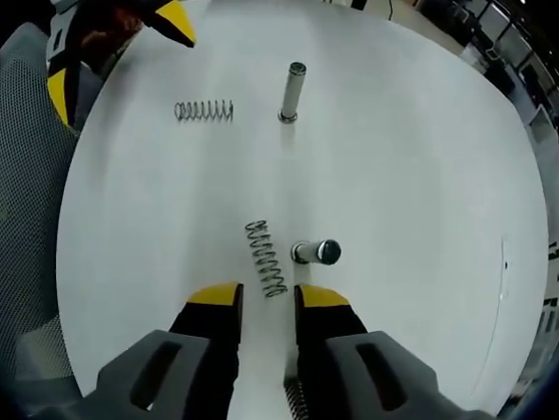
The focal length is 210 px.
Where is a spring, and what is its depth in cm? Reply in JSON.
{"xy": [263, 254], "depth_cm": 14.4}
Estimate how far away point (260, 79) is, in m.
0.190
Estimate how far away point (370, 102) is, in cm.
19.0
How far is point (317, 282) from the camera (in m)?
0.140
